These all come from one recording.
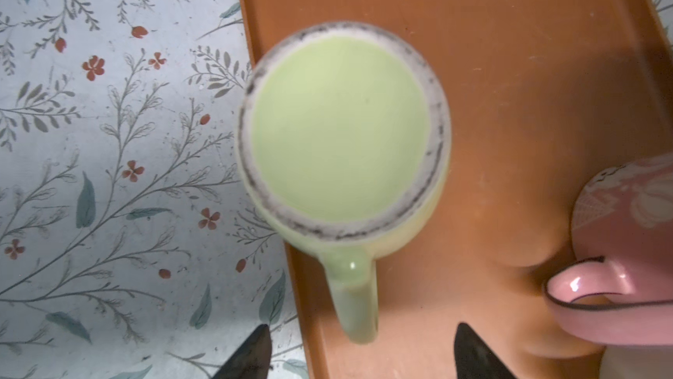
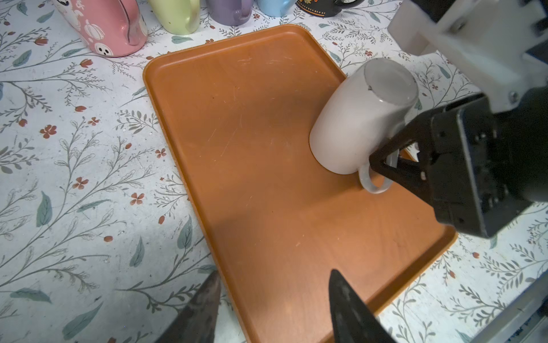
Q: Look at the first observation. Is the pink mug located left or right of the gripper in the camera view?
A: Right.
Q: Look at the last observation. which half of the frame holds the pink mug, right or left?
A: Left.
